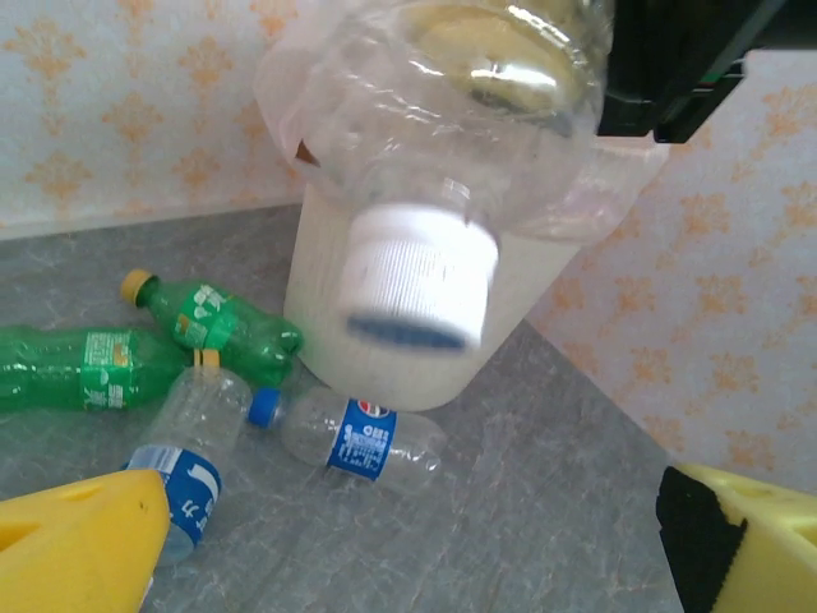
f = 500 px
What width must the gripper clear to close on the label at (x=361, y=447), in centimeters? 4cm
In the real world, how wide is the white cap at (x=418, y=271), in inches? 1in
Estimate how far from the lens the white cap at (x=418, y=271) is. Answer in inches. 4in
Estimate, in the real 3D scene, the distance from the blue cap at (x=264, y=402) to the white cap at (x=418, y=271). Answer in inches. 13in
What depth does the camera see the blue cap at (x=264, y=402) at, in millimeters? 395mm
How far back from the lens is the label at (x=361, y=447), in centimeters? 38cm
